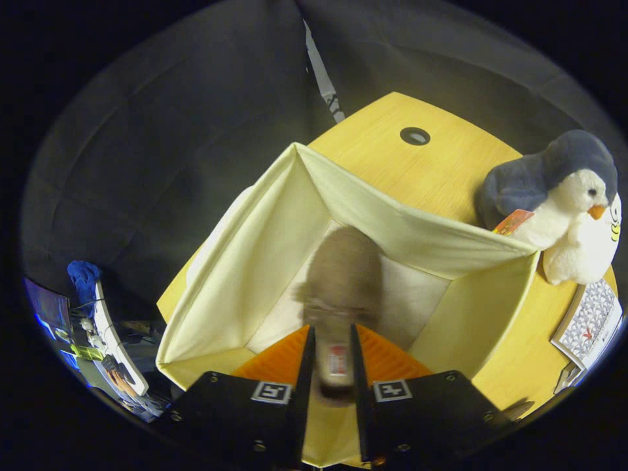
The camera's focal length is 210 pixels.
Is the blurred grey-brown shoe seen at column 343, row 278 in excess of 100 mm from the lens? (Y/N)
Y
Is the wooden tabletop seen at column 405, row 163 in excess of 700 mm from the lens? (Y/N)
N
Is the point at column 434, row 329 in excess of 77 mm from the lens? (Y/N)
Y
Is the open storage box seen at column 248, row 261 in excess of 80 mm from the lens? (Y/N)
Y
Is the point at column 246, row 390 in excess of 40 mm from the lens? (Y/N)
Y
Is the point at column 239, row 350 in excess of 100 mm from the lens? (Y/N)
Y
